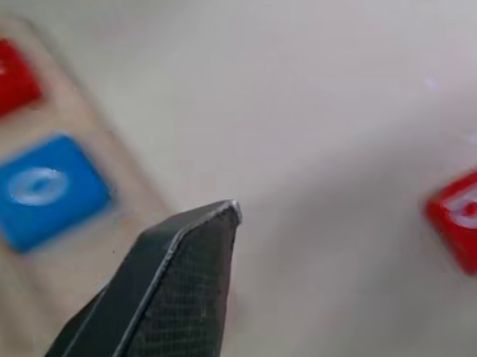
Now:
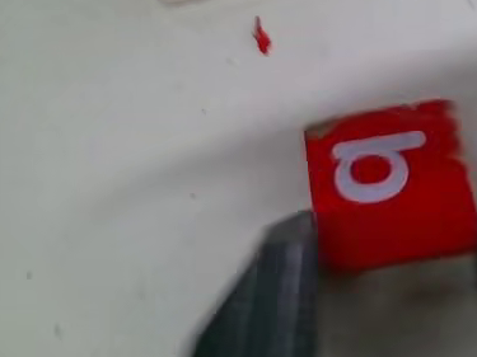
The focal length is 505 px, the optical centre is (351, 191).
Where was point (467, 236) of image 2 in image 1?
moved
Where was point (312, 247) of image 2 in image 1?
on the gripper
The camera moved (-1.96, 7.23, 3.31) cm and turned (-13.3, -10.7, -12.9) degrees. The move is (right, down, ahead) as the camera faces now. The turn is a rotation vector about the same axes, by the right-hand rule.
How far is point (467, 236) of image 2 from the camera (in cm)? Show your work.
Match in image 1: it moved, so can't triangulate
Depth ≈ 9.1 cm
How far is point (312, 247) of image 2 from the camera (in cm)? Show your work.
Match in image 1: it moves with the camera, so can't triangulate
Depth ≈ 8.1 cm
